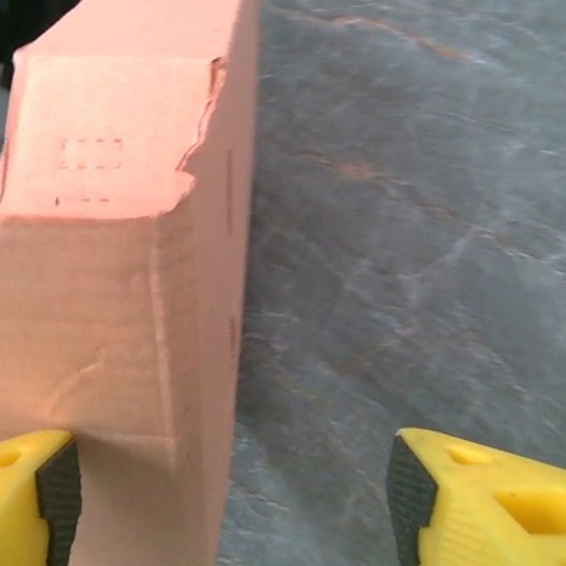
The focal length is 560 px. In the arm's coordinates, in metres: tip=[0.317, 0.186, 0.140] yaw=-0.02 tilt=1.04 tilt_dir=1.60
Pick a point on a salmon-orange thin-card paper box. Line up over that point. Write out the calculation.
Salmon-orange thin-card paper box: at (70, 297)
Going straight down, the gripper lands at: (259, 537)
Error right in the image ≈ -0.020 m
Error up in the image ≈ 0.015 m
Image right, in the arm's axes = (cos(yaw), sin(yaw)) = (cos(-0.02), sin(-0.02)) = (1.000, -0.020)
Image up, in the arm's axes = (-sin(yaw), cos(yaw)) = (0.020, 1.000)
Move = error right × image right + error up × image up = -0.020 × (1.000, -0.020) + 0.015 × (0.020, 1.000) = (-0.020, 0.015) m
Goal = tip + move = (0.317, 0.186) + (-0.020, 0.015) = (0.297, 0.201) m
Distance to move = √((-0.020)² + 0.015²) = 0.025 m
Lined up already (within 0.02 m)? 0.025 ≥ 0.02, so no
